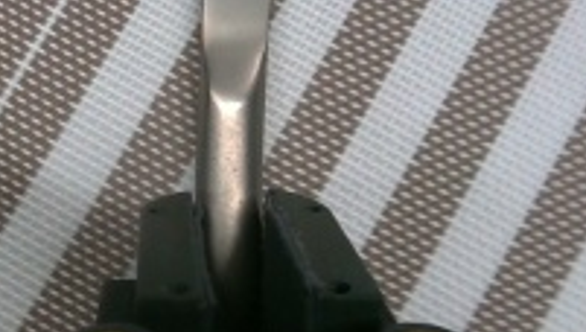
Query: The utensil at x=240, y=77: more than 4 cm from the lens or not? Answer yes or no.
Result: yes
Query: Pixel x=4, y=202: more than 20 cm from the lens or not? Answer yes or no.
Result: no
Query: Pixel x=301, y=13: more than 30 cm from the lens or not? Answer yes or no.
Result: no
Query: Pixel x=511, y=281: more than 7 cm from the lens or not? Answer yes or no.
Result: yes
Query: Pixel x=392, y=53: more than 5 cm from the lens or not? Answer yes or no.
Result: yes
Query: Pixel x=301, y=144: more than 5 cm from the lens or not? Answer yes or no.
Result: yes
